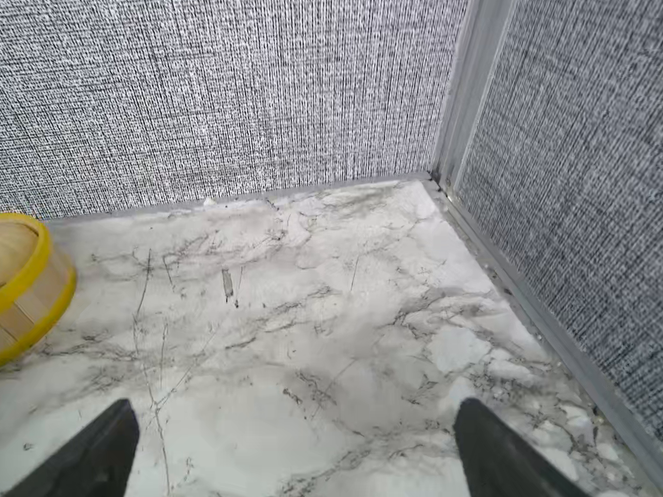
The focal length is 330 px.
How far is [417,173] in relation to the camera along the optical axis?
51.9cm

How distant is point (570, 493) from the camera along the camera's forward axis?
2.84 inches

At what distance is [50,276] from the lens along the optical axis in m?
0.31

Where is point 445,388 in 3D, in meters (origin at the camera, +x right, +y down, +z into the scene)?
(0.096, 0.112, 0.295)

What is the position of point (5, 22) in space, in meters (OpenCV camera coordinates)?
(-0.339, -0.219, 0.293)

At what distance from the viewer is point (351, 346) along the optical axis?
12.52 inches

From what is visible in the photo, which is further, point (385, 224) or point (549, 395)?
point (385, 224)

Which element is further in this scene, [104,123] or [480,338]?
[104,123]

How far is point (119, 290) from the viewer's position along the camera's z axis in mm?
351

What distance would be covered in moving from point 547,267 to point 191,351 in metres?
0.41

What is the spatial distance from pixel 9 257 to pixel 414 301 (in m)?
0.43

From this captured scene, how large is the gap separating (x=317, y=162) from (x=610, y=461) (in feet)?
1.33

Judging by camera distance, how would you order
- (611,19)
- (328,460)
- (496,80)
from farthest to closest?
(496,80) > (611,19) > (328,460)

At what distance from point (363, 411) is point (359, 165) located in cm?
32.9

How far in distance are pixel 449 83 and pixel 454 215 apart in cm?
16.7

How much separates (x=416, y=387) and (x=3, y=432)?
350mm

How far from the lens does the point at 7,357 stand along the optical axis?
28.5 centimetres

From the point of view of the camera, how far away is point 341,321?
337mm

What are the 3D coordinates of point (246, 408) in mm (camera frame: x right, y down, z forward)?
(-73, 126, 273)

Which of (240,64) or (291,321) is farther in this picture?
(240,64)

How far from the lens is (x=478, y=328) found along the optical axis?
339 mm

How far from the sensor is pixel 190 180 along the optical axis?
44.5 cm

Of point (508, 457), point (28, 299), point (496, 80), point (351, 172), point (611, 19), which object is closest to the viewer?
point (508, 457)
